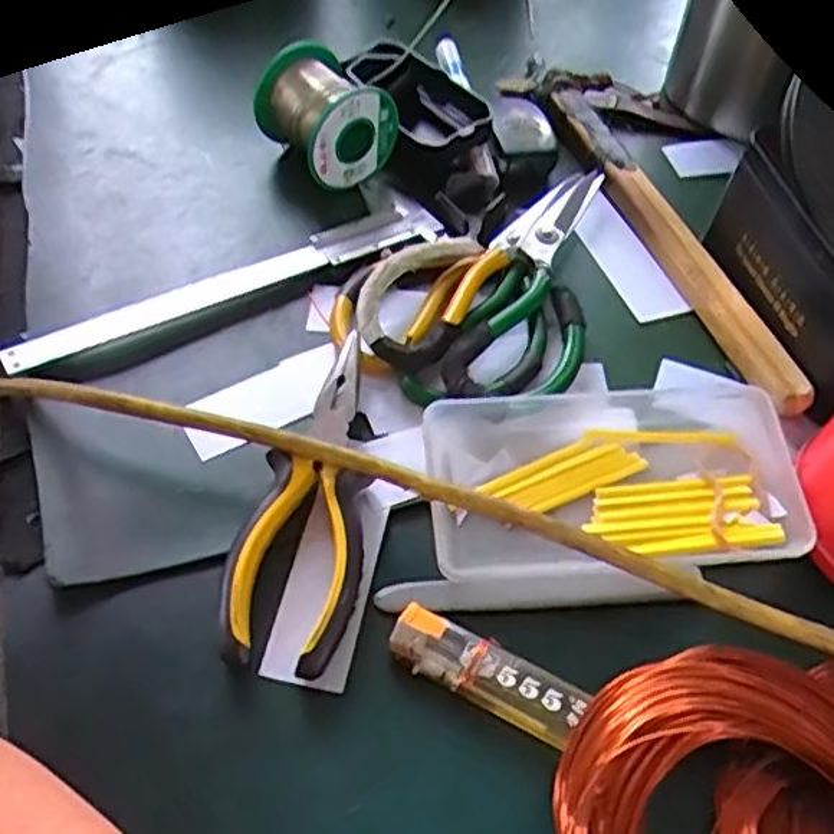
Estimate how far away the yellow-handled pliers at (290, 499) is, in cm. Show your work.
Edge pixels: (359, 348), (294, 675)
Actual size parallel to the image plane ≈ 14.1 cm
Size in pixels = √((359 - 294)² + (675 - 348)²) = 333 px
Focal length ≈ 820 px
Depth = focal length · actual size / size in pixels = 820 · 14.1 / 333 = 34.7 cm
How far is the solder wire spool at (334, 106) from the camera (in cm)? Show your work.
Edge pixels: (263, 70), (385, 163)
Actual size parallel to the image plane ≈ 9.0 cm
Size in pixels = √((385 - 263)² + (163 - 70)²) = 153 px
Depth = focal length · actual size / size in pixels = 820 · 9.0 / 153 = 48.2 cm
